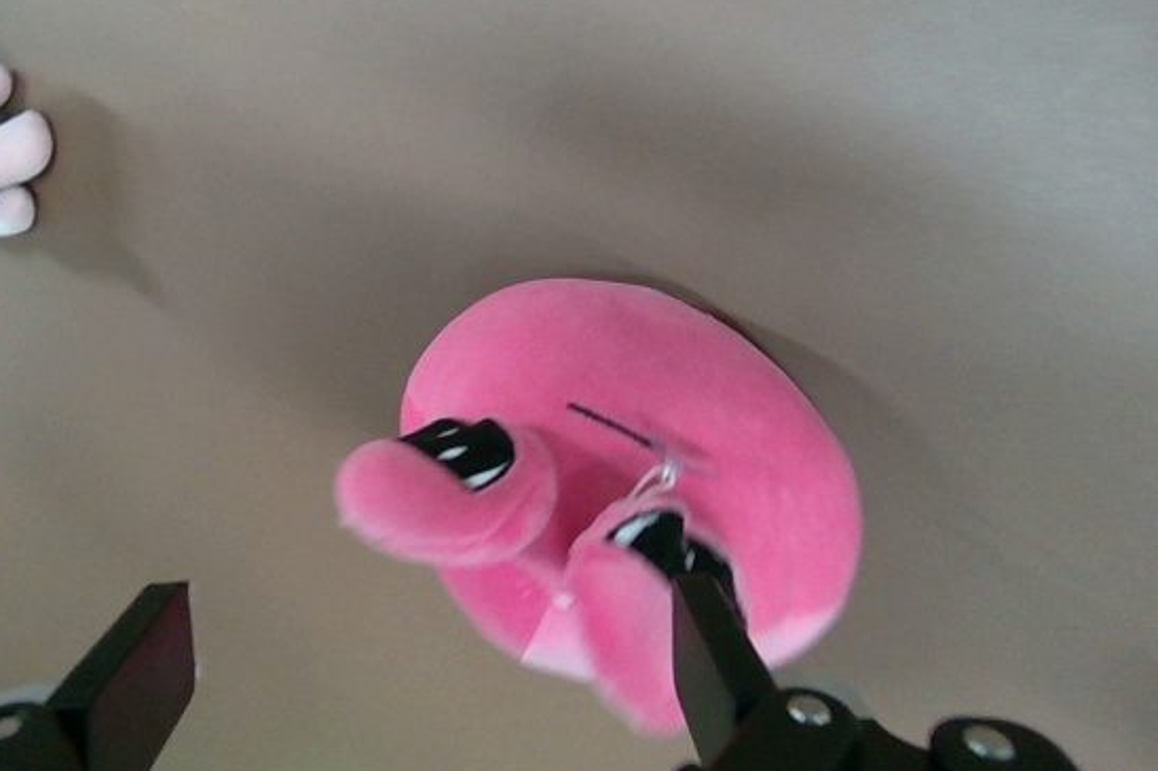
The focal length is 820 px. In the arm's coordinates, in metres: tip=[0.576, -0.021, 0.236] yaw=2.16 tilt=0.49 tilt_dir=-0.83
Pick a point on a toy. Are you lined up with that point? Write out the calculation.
Toy: at (601, 444)
Going straight down, the gripper lands at: (604, 431)
Gap right in the image ~ 0.000 m
Gap up in the image ~ -0.004 m
Image right, in the arm's axes = (cos(yaw), sin(yaw)) = (cos(2.16), sin(2.16)) = (-0.556, 0.831)
Image up, in the arm's axes = (-sin(yaw), cos(yaw)) = (-0.831, -0.556)
Move = gap right * image right + gap up * image up = 0.000 * (-0.556, 0.831) + (-0.004) * (-0.831, -0.556) = (0.003, 0.002) m
Target = tip + move = (0.576, -0.021) + (0.003, 0.002) = (0.579, -0.019) m
Distance to move = sqrt(0.003**2 + 0.002**2) = 0.004 m
Lined up (within 0.02 m)? 0.004 < 0.02, so yes
